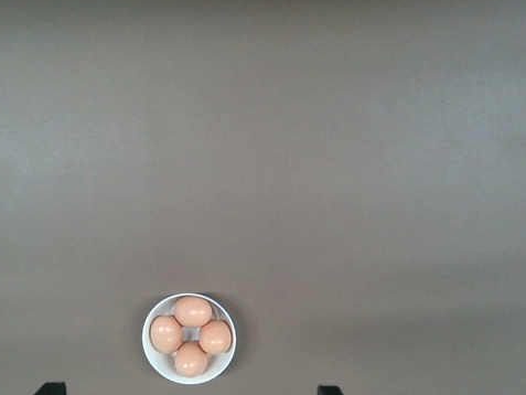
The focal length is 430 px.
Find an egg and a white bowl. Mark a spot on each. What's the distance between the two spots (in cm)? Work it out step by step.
Egg: pixel (192, 309), depth ~ 53.4 cm
White bowl: pixel (162, 363), depth ~ 55.4 cm
Offset in the image plane ~ 8.4 cm
Depth offset = 55.4 - 53.4 = 2.0 cm
Straight-line distance = sqrt(offset in the image plane**2 + depth offset**2) = sqrt(8.4**2 + 2.0**2) = 8.6 cm
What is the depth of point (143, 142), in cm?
56.2
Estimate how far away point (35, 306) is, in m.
0.593
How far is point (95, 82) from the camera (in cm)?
55.6
